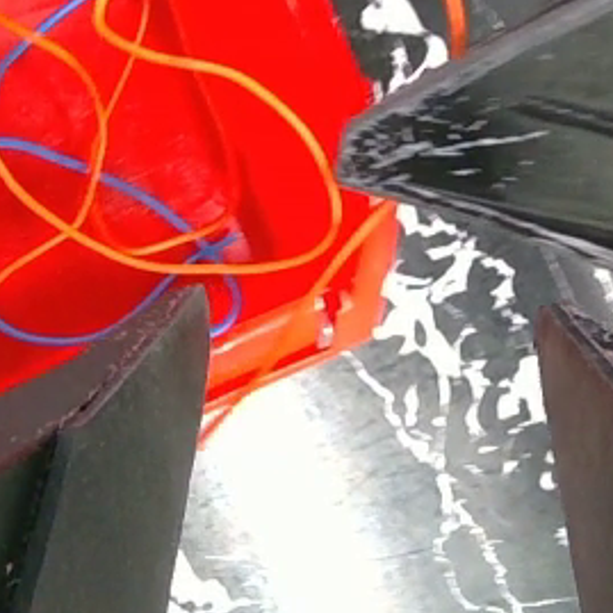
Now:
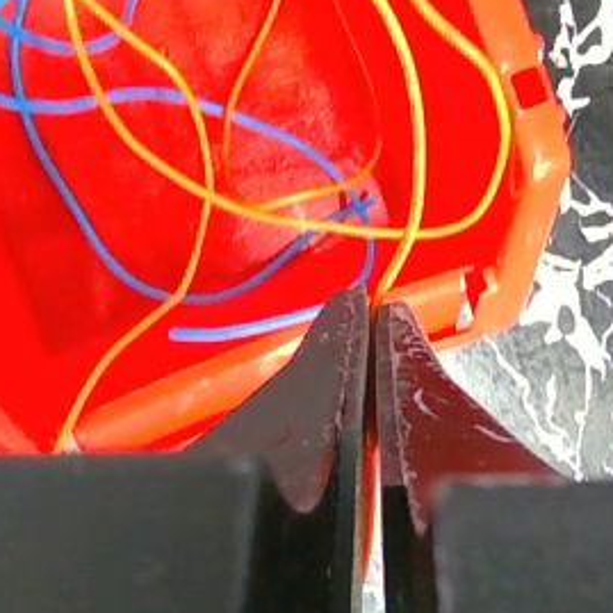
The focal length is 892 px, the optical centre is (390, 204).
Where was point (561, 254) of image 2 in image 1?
[411, 273]
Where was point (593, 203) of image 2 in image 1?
[436, 225]
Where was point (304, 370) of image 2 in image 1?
on the gripper
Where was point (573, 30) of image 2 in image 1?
[407, 70]
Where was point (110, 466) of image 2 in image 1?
on the gripper
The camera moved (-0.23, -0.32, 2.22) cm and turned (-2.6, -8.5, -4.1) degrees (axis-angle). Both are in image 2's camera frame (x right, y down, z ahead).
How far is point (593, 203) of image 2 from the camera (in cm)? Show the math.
In image 1: (436, 225)
Lens distortion: small
Corrected for the turn = (436, 225) rotated by (2.6, 8.5, 4.1) degrees = (570, 193)
Shift in x = 570 - 593 = -23 px
Pixels from centre = 570 - 390 = 180 px
Depth = (focal length × move right - pixels from centre × move ahead) / shift = (892 × (-0.23) - 180 × 2.22) / (-23) = (-205.16 - 399.6) / (-23) = -604.76 / (-23) = 26.3 cm
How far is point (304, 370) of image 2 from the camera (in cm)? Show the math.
In image 1: it moves with the camera, so can't triangulate
Depth by eye ≈ 10.7 cm
